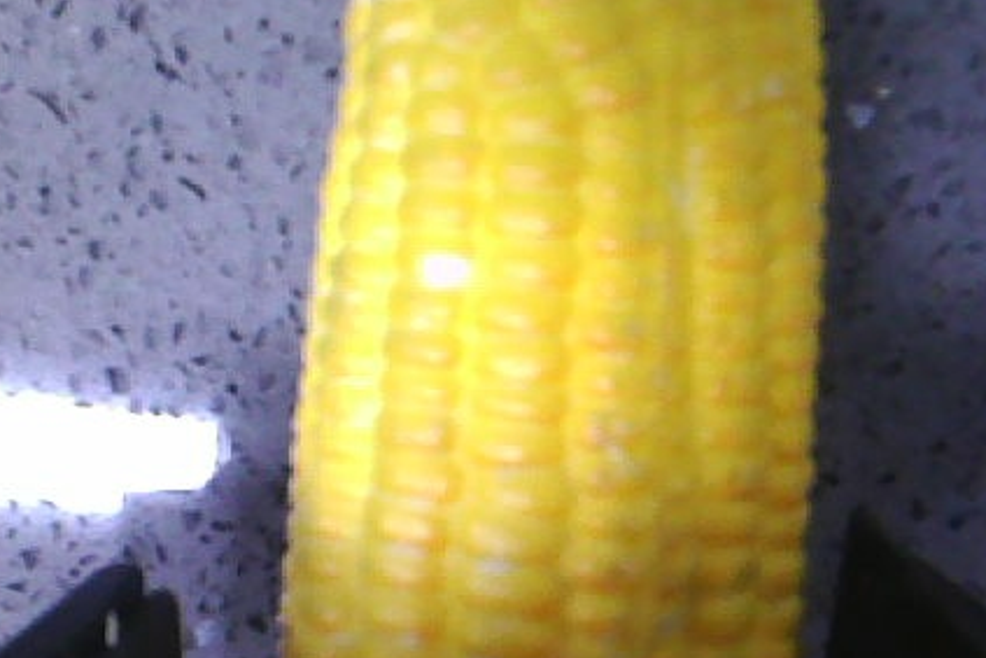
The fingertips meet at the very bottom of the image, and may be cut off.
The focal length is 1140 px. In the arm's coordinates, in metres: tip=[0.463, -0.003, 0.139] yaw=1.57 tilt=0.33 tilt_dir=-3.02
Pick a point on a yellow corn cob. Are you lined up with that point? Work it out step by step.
Yellow corn cob: at (555, 446)
Going straight down, the gripper lands at: (506, 640)
Offset right in the image ≈ 0.006 m
Offset up in the image ≈ 0.023 m
Image right, in the arm's axes = (cos(yaw), sin(yaw)) = (cos(1.57), sin(1.57)) = (0.001, 1.000)
Image up, in the arm's axes = (-sin(yaw), cos(yaw)) = (-1.000, 0.001)
Move = offset right × image right + offset up × image up = 0.006 × (0.001, 1.000) + 0.023 × (-1.000, 0.001) = (-0.023, 0.006) m
Target = tip + move = (0.463, -0.003) + (-0.023, 0.006) = (0.440, 0.003) m
Distance to move = √((-0.023)² + 0.006²) = 0.024 m
Lined up (within 0.02 m)? 0.024 ≥ 0.02, so no
